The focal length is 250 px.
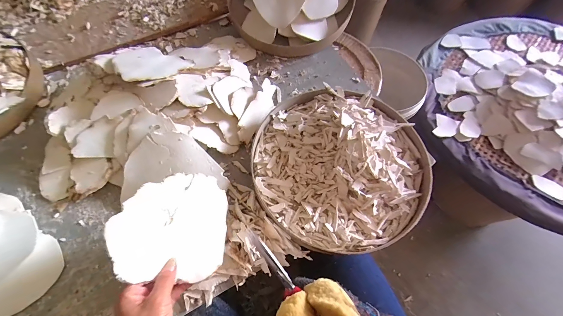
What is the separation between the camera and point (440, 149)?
0.76 m

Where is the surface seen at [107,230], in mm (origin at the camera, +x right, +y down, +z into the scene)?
(-190, 79, 268)

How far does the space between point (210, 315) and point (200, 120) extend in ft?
1.16

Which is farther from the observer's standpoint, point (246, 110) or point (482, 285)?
point (482, 285)

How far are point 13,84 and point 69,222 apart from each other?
0.30 metres

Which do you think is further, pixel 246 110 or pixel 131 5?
pixel 131 5

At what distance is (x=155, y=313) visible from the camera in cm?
26.5

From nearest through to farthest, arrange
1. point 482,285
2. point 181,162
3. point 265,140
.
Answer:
point 181,162, point 265,140, point 482,285

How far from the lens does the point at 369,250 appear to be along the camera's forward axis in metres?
0.37

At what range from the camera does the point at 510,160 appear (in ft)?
2.27

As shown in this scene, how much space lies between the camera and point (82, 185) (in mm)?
416

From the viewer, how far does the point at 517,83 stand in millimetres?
708

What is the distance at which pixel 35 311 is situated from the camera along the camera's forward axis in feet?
1.16

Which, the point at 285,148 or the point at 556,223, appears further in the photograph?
the point at 556,223

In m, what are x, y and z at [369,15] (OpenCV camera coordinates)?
(0.433, -0.699, 1.208)

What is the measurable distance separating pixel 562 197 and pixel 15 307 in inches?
45.66

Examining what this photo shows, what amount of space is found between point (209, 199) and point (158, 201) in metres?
0.07

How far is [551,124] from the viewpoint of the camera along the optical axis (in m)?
0.66

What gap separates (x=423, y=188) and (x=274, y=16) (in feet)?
1.56

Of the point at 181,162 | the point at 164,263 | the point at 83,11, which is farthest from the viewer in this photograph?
the point at 83,11

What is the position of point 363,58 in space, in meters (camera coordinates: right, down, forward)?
(0.201, -0.244, 0.602)

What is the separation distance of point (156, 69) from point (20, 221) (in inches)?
12.32

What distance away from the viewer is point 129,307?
0.871 ft
